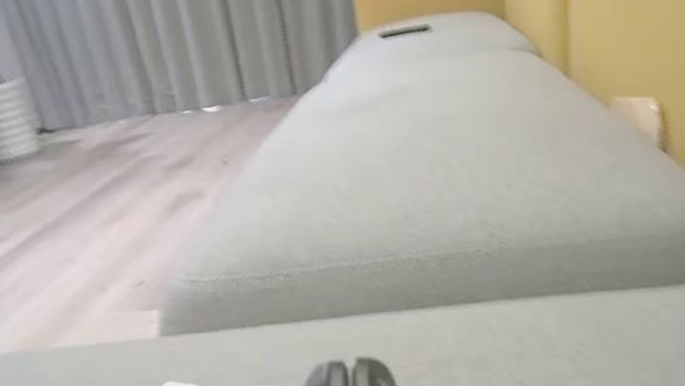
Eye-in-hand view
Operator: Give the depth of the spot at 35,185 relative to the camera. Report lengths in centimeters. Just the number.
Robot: 269.8
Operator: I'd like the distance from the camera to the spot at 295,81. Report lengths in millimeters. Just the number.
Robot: 3840
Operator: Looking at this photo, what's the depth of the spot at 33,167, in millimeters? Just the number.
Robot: 3084
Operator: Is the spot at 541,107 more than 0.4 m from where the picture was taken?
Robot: Yes.
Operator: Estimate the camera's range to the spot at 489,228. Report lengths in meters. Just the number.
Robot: 0.571
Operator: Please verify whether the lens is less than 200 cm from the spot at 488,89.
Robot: Yes.
